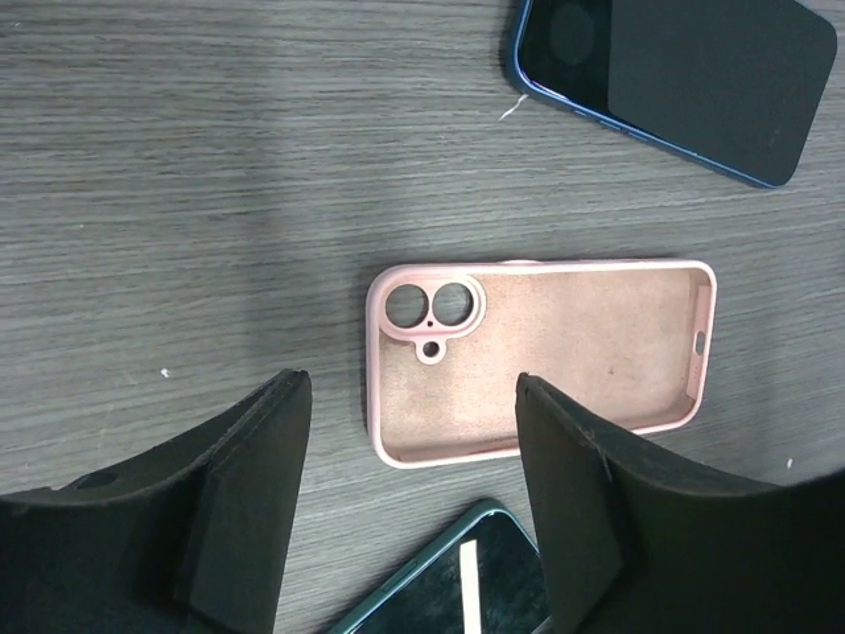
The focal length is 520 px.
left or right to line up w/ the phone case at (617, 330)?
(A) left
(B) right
B
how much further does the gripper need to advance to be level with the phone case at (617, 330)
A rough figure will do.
2 inches
